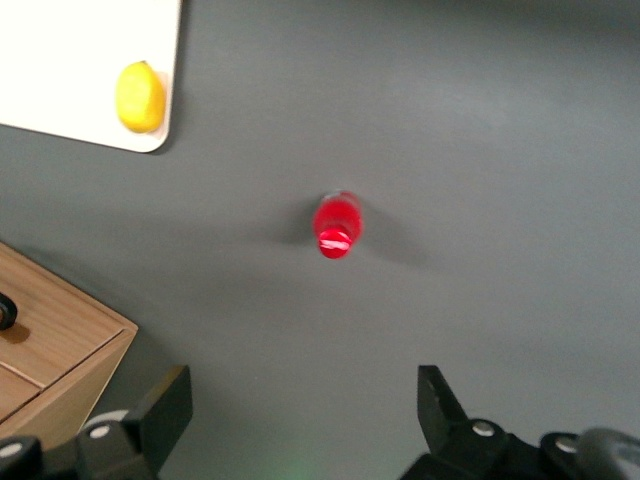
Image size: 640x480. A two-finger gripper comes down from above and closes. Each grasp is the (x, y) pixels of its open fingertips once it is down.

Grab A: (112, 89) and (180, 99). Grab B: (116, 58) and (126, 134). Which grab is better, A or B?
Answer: A

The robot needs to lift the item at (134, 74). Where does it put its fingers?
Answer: [[141, 59], [144, 136]]

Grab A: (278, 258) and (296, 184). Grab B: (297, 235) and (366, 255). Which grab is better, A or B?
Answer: B

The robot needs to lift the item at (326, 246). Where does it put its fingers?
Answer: [[310, 228], [361, 233]]

